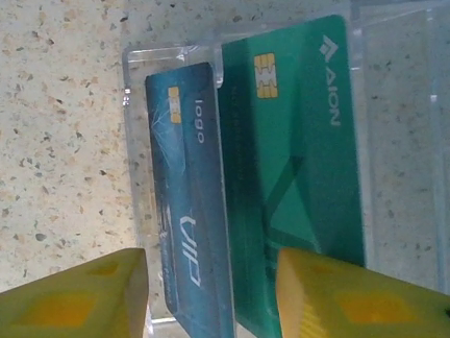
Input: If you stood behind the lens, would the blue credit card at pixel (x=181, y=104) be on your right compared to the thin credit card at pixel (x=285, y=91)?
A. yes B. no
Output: B.
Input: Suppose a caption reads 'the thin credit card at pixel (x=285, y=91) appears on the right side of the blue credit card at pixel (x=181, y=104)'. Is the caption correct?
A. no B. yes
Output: B.
